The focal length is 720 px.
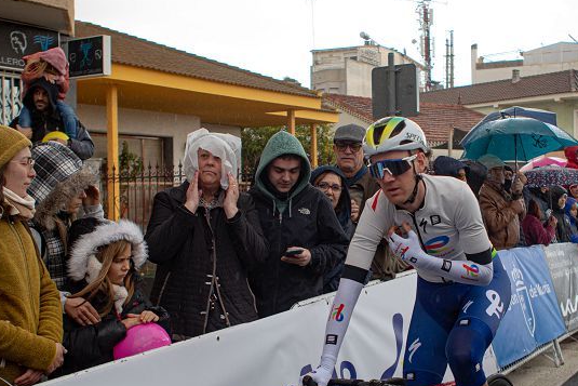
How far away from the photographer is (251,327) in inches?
149

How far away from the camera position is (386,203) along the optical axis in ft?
12.8

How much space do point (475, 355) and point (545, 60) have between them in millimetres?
73429

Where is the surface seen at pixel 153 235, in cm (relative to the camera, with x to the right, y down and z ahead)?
(-89, 28, 479)

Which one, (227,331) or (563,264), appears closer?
(227,331)

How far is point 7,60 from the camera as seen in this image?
12053 mm

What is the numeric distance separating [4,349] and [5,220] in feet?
1.97

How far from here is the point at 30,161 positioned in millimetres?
3498

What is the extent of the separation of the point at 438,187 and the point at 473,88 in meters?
52.7

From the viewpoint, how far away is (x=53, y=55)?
5915mm

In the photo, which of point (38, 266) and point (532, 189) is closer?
point (38, 266)

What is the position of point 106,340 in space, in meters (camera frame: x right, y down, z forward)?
(-0.98, 0.79, 3.86)

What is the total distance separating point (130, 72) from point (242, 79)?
5746 millimetres

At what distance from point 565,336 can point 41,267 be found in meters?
6.94

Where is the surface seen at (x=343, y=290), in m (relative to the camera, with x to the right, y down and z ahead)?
(0.27, 0.48, 3.55)

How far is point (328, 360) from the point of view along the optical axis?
321 cm

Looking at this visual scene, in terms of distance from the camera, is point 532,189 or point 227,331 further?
point 532,189

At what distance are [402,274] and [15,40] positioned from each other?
8.89 m

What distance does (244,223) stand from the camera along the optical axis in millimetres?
4916

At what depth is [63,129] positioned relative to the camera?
6010 mm

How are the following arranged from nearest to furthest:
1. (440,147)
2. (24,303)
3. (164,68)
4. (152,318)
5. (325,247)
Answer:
(24,303)
(152,318)
(325,247)
(164,68)
(440,147)

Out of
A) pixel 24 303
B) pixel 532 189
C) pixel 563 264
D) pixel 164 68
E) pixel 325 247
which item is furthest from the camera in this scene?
pixel 164 68

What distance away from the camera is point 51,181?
4299 mm
